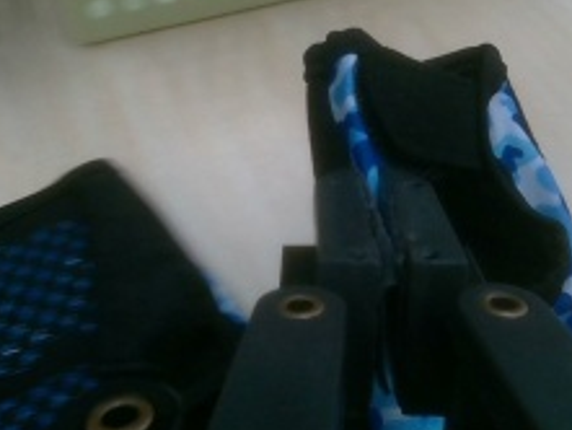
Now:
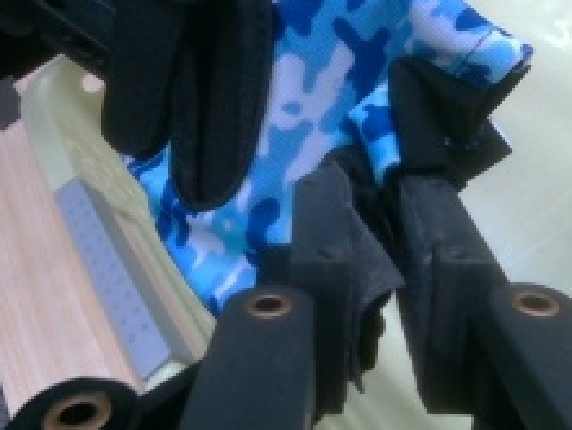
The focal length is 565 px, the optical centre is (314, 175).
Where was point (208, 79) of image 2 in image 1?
moved
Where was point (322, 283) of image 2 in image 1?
on the gripper
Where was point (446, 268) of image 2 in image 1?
on the gripper
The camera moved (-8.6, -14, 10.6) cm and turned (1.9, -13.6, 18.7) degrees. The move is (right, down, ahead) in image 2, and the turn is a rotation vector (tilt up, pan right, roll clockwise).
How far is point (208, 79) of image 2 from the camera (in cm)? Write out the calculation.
Same point in image 1: it moved, so can't triangulate
Depth ~ 14.1 cm
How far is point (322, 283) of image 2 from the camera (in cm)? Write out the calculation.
Same point in image 1: it moves with the camera, so can't triangulate
Depth ~ 7.0 cm
